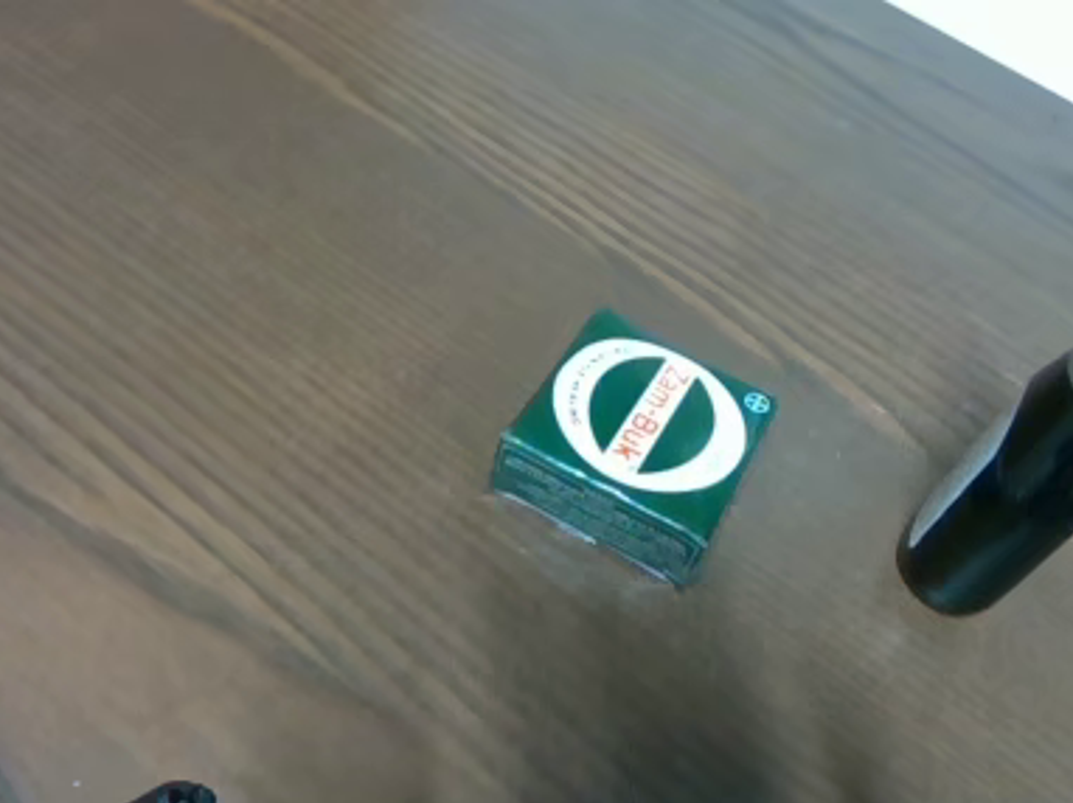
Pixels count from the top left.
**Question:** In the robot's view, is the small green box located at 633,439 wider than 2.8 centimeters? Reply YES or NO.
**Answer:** YES.

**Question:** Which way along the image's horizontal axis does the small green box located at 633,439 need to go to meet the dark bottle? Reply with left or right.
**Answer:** Right.

